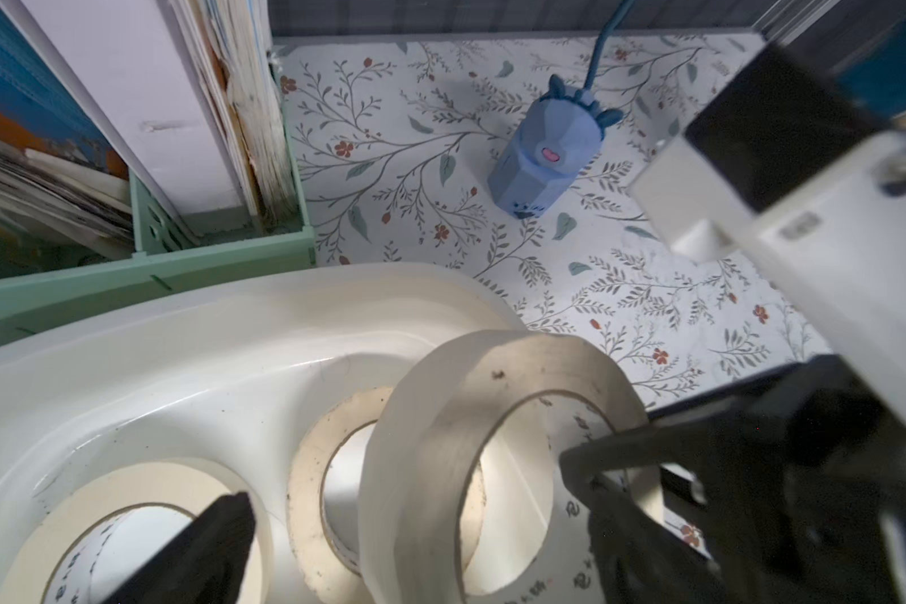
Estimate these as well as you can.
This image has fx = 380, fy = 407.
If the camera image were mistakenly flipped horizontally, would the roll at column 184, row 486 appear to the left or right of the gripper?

Right.

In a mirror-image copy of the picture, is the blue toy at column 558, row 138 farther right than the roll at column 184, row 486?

No.

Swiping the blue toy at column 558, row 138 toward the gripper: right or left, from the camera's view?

Left.

